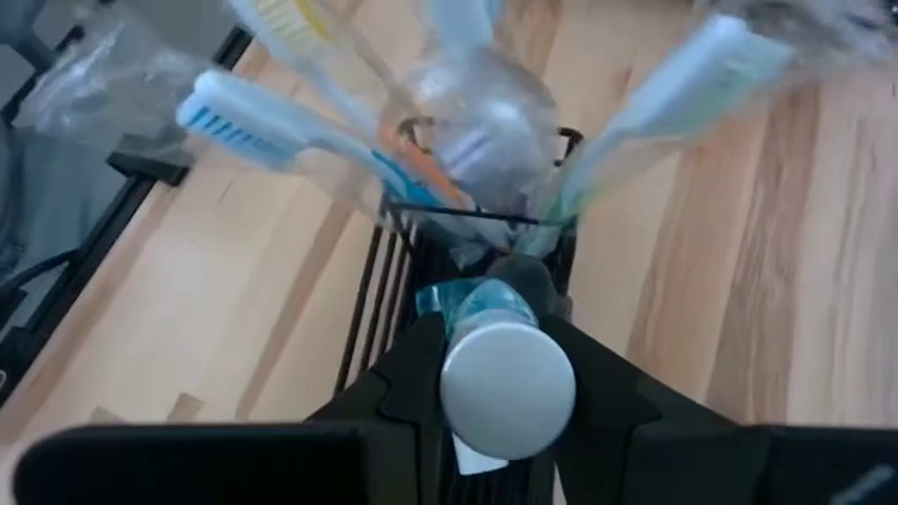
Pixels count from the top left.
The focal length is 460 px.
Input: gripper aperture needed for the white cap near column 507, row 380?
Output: Roughly 2.1 centimetres.
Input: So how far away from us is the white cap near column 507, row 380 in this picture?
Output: Roughly 7.2 centimetres.
